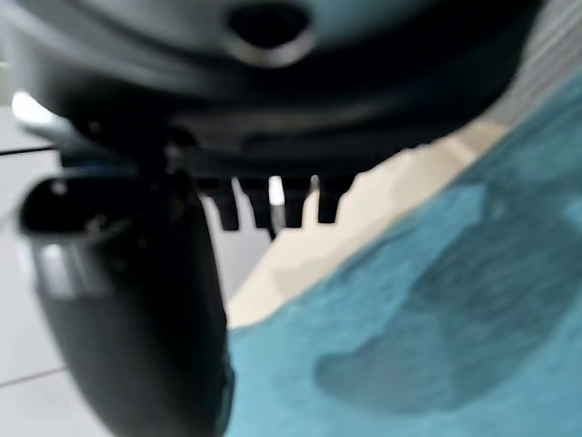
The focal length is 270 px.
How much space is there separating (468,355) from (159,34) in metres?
0.13

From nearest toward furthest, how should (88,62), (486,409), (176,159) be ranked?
(88,62) → (176,159) → (486,409)

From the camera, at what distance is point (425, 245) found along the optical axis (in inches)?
4.89

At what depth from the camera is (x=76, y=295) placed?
5.8cm

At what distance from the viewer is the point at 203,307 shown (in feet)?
0.28

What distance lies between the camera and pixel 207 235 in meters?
0.08

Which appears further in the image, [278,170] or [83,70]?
[278,170]

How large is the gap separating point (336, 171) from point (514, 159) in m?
0.06

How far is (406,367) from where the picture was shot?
0.11 m

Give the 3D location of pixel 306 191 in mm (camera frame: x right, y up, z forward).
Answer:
(6, 15, 112)

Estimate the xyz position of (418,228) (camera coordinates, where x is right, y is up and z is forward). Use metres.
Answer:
(0.050, 0.000, 0.107)

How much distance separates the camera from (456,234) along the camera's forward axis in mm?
88

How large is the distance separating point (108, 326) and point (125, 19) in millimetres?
61

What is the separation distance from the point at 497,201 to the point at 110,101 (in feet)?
0.33

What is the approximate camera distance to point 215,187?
0.11 metres

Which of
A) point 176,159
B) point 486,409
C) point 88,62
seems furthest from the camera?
point 486,409

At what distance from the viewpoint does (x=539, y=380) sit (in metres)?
0.09

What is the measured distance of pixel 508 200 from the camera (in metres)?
0.08

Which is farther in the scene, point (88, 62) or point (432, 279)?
point (432, 279)

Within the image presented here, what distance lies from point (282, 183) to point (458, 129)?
0.208 feet

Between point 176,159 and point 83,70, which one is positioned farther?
point 176,159

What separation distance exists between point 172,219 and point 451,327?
112 millimetres

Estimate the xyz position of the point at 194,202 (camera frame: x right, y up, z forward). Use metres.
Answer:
(-0.026, 0.007, 0.075)
